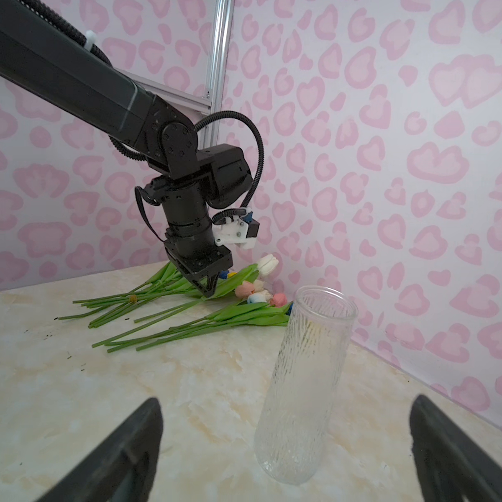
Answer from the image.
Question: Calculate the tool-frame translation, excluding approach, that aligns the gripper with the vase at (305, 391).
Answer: right 0.023 meters, then down 0.162 meters

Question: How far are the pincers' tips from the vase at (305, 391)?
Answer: 0.213 meters

